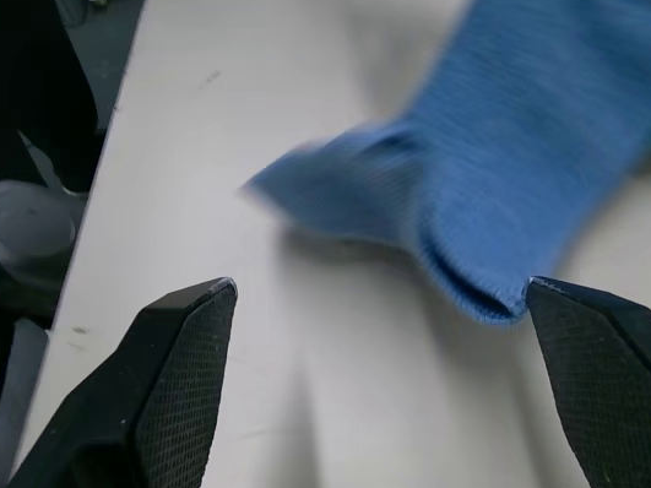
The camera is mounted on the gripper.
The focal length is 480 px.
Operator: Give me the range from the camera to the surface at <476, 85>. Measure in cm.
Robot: 16.1 cm
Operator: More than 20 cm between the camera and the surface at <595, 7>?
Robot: no
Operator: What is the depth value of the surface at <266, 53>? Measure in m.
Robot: 0.238 m
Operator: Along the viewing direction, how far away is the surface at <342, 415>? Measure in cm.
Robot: 14.2 cm
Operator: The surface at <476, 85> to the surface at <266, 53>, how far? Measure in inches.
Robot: 4.7 in
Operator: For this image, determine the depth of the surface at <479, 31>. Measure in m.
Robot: 0.167 m
